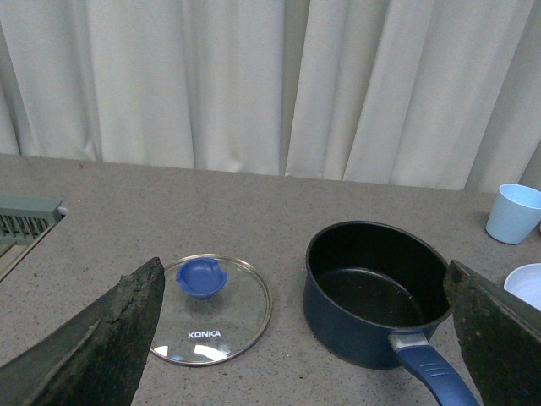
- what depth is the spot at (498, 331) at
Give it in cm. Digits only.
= 7.8
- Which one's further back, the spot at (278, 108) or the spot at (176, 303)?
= spot at (278, 108)
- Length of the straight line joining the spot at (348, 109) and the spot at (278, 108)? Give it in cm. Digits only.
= 13.5
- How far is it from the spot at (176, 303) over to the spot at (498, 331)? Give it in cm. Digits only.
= 39.7
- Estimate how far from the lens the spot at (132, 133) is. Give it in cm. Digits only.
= 68.9
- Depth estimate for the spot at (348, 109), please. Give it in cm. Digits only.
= 64.8
